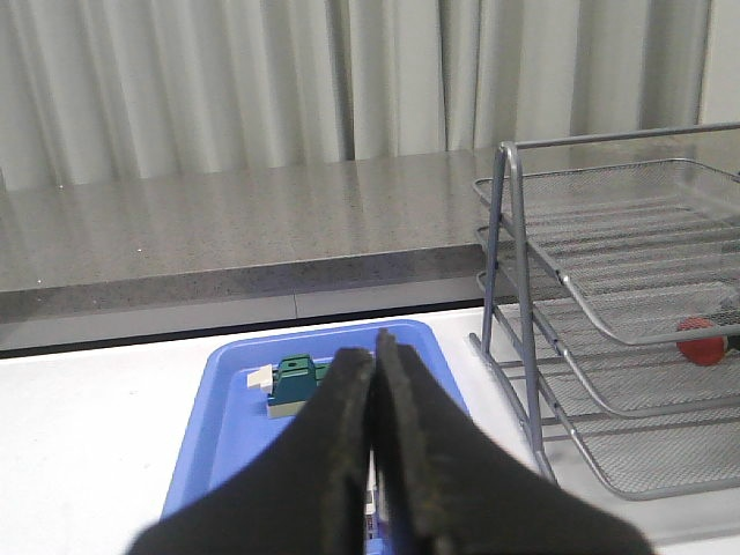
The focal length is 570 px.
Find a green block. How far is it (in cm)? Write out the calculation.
Location: (298, 379)
Opposite edges: (278, 405), (308, 357)
Size in pixels = √((308 − 278)² + (405 − 357)²) = 57 px
Actual size ≈ 5.6 cm
Depth = focal length × actual size / size in pixels = 570 × 5.6 / 57 = 56.0 cm
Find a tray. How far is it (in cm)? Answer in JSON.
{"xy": [220, 406], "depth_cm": 59.4}
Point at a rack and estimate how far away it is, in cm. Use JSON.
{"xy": [600, 220], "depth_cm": 61.4}
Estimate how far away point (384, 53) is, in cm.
122.3
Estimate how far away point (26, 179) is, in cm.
124.4
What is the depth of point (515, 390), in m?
0.583
